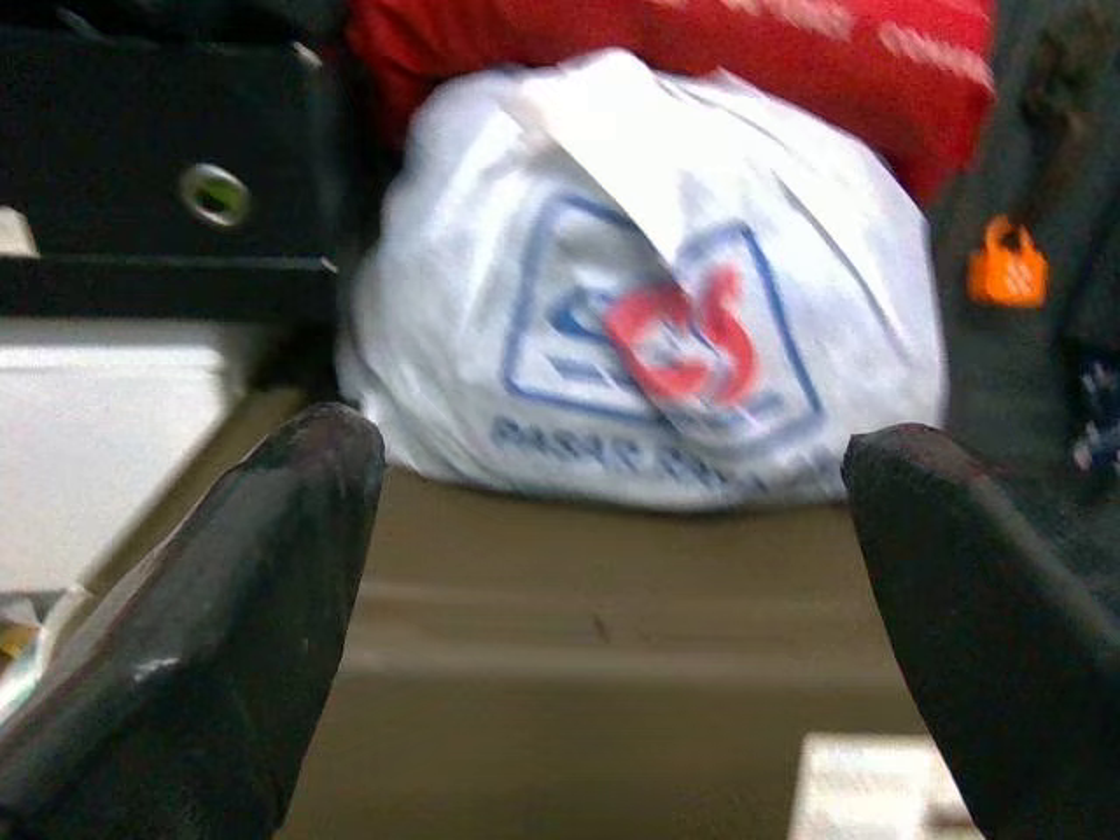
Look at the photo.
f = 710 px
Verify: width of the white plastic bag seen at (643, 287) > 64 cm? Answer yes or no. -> No.
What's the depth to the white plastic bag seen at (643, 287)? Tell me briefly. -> The depth of the white plastic bag seen at (643, 287) is 317 mm.
